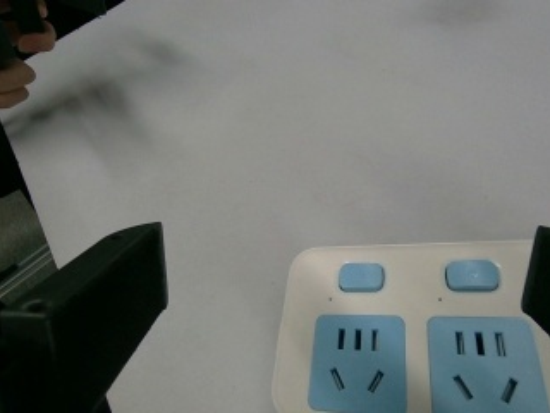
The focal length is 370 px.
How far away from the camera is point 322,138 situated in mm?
246

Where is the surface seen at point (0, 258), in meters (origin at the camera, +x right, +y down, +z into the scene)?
(-1.010, 0.194, 1.461)

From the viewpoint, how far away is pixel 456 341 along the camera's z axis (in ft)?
0.407

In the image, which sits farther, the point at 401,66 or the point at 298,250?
the point at 401,66

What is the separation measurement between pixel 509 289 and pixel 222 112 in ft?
0.789

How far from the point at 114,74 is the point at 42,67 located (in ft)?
0.519

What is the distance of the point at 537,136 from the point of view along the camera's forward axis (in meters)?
0.189

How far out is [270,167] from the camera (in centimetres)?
24.8

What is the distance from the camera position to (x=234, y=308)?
0.198 meters

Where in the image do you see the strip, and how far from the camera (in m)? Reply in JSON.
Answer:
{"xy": [459, 336], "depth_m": 0.126}

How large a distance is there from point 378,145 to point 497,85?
0.270ft

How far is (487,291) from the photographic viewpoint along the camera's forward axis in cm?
13.0

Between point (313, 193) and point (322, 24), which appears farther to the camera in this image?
point (322, 24)

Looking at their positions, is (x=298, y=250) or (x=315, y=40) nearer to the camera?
(x=298, y=250)

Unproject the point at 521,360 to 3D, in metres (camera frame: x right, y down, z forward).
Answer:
(0.080, 0.050, 0.114)

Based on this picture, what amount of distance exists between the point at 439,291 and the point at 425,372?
0.098 ft

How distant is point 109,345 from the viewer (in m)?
0.067

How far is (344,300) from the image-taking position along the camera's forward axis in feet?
0.485
